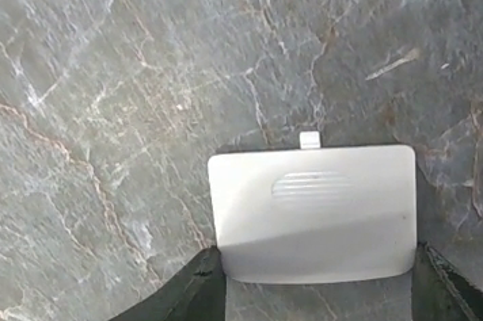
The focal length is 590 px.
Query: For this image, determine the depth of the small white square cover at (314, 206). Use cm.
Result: approx. 14.0 centimetres
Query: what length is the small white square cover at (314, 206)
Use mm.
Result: approx. 49 millimetres
